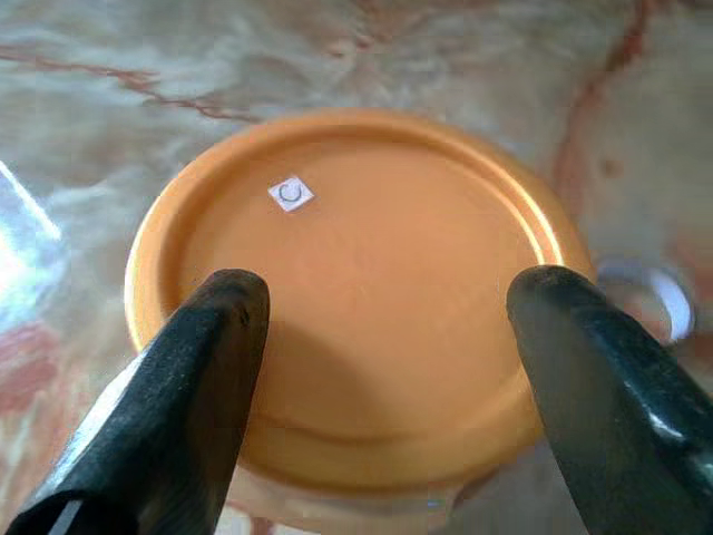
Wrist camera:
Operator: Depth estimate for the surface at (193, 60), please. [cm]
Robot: about 31.0 centimetres
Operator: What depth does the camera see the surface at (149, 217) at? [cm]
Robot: about 12.4 centimetres
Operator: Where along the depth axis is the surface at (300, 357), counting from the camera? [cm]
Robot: about 10.7 centimetres
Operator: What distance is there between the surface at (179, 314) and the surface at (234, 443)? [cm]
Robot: about 2.4 centimetres
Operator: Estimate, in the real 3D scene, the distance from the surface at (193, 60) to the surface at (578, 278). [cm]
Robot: about 30.8 centimetres
